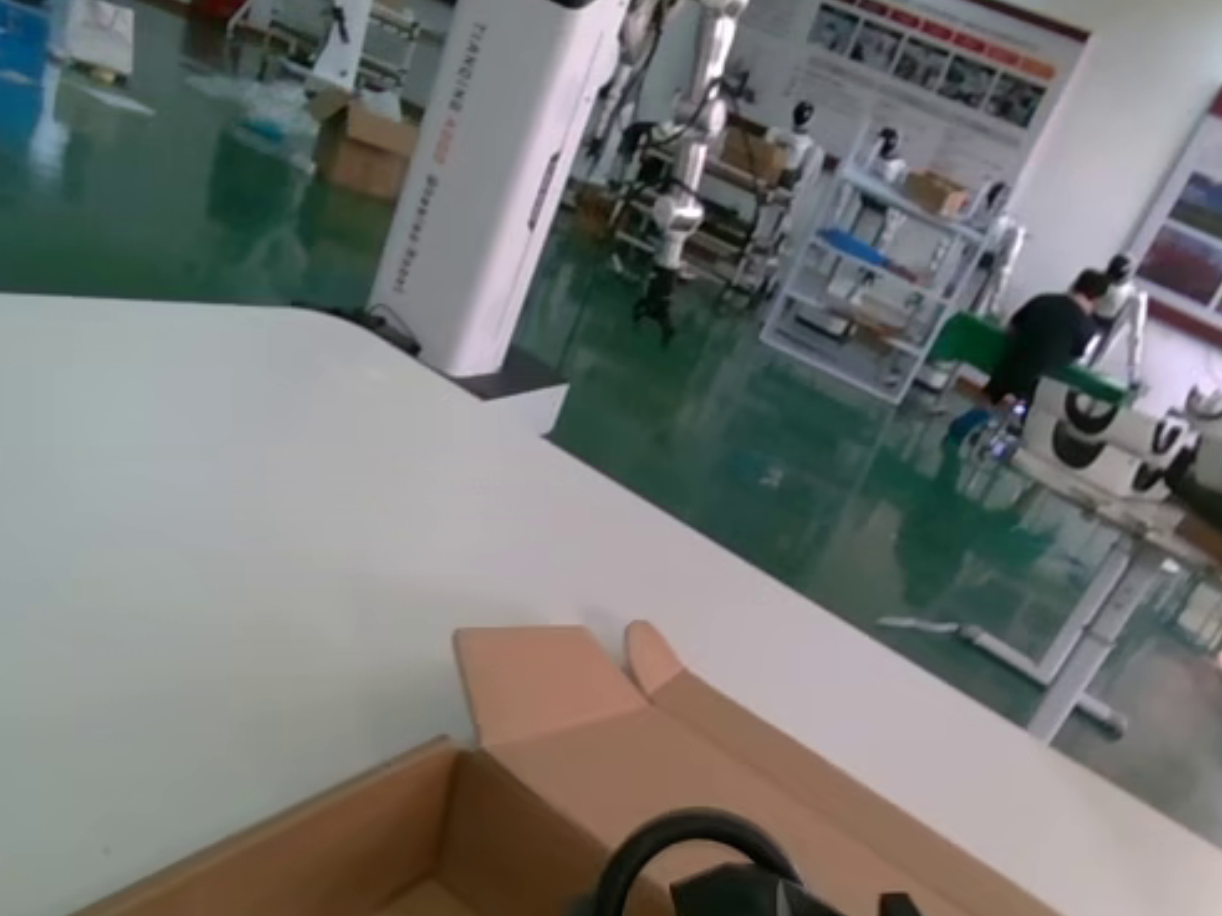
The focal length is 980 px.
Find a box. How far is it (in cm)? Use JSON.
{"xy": [364, 148], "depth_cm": 503.5}
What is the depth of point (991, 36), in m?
6.060
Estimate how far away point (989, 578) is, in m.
3.700
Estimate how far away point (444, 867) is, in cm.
33.3
